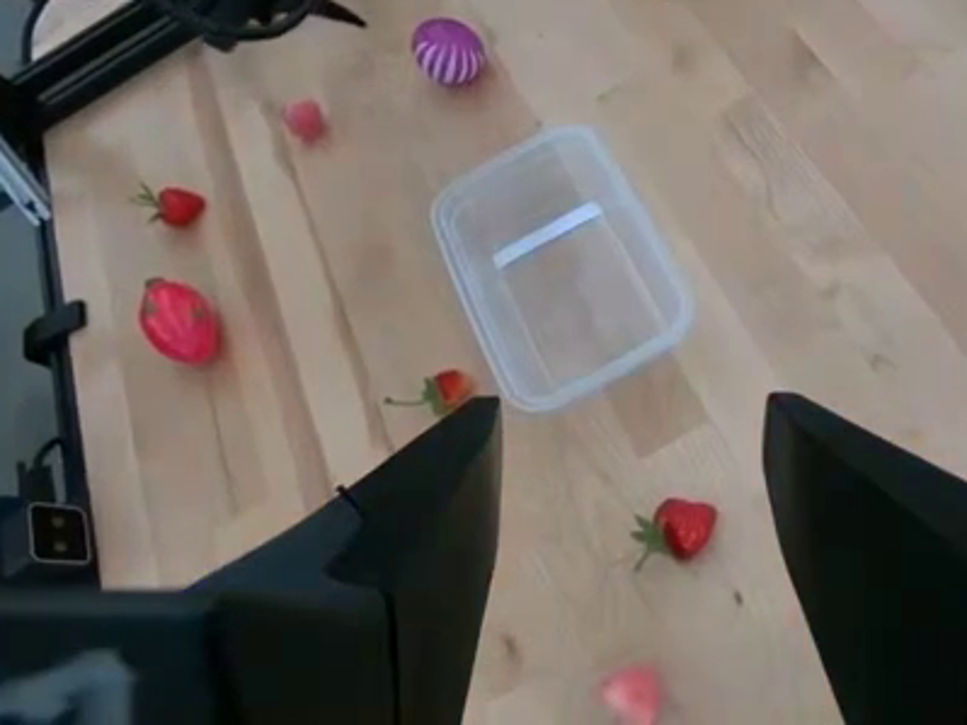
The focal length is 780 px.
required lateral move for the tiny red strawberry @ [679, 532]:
Right
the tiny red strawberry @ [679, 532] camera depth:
41.7 centimeters
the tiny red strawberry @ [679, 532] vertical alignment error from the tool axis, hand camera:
Down: 20.9 centimeters
